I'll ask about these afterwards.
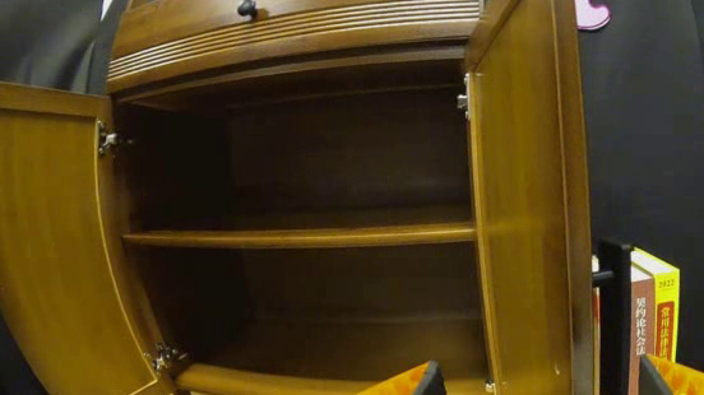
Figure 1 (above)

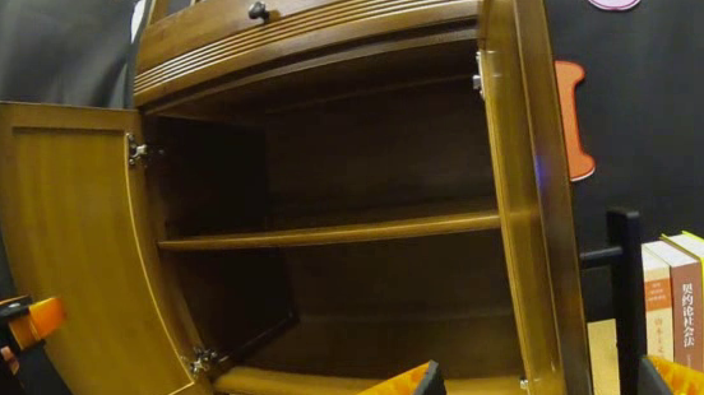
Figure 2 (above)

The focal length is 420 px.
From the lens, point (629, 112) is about 75.8 cm away.
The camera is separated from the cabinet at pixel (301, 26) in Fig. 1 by 46.5 cm.
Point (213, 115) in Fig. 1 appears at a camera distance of 85.1 cm.
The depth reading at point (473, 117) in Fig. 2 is 72.0 cm.
